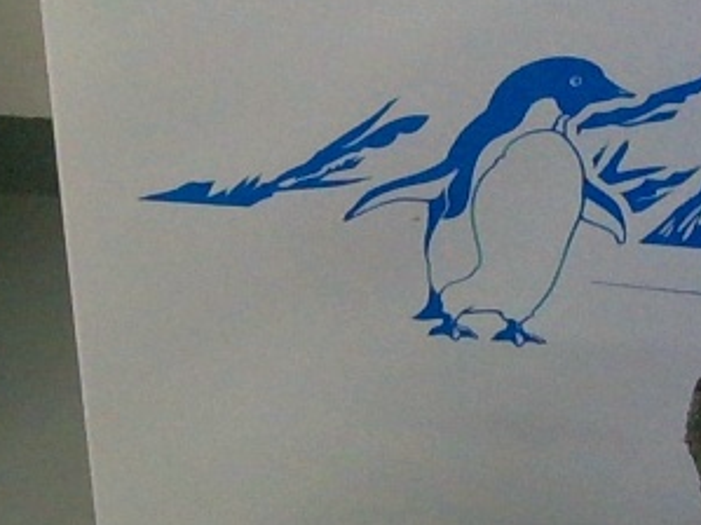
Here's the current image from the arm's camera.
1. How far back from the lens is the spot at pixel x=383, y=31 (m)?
0.335
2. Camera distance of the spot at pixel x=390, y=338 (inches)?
16.0
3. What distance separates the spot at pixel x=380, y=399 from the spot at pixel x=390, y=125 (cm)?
13.4
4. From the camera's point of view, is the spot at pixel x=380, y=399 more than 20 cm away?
yes
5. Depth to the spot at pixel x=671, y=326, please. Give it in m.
0.393
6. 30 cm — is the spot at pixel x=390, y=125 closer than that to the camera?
no
